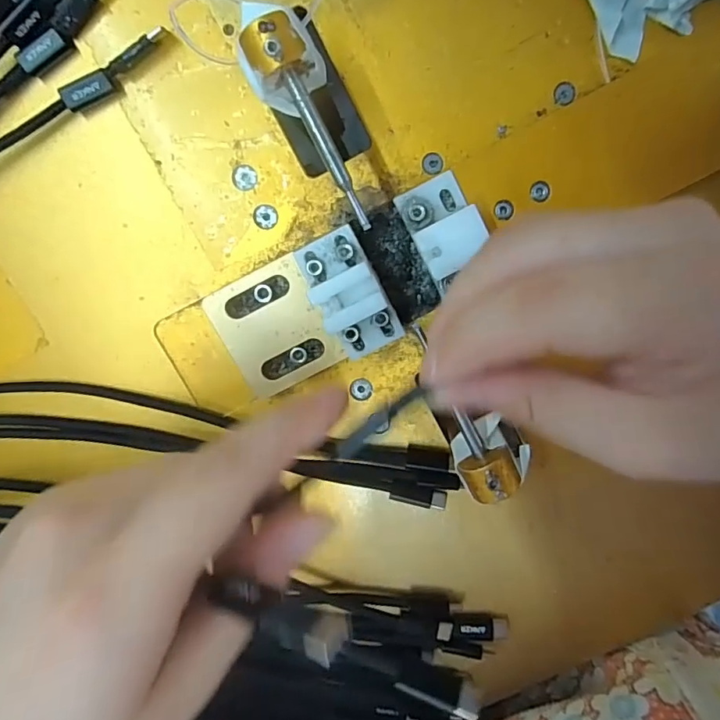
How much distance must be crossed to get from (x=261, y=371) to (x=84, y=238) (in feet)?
0.306

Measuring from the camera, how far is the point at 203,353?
0.222 meters

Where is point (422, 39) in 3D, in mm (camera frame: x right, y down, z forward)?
(25, -129, 183)

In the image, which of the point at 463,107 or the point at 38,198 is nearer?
the point at 463,107

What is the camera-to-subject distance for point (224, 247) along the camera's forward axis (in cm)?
20.9

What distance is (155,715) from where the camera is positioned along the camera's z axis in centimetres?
12.4

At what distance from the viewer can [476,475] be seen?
181 mm

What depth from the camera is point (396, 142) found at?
19.3cm

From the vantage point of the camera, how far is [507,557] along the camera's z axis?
24.1 cm

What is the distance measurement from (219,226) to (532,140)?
134 millimetres

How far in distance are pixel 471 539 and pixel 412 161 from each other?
6.93 inches

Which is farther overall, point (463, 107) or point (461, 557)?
point (461, 557)

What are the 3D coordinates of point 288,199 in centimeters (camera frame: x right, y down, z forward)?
(-2.9, -6.8, 20.2)

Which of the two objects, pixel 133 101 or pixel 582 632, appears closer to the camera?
pixel 133 101

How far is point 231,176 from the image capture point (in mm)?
201

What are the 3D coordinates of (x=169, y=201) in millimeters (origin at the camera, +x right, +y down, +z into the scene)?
(-78, -67, 205)

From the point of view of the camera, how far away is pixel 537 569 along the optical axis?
241mm

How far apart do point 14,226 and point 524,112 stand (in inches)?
8.54

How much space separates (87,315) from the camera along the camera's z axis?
0.728 ft

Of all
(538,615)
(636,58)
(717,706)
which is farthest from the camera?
(538,615)

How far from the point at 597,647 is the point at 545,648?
26 mm

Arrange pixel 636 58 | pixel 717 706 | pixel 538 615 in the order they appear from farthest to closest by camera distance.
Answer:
1. pixel 538 615
2. pixel 717 706
3. pixel 636 58

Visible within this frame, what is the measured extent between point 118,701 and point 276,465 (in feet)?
0.183
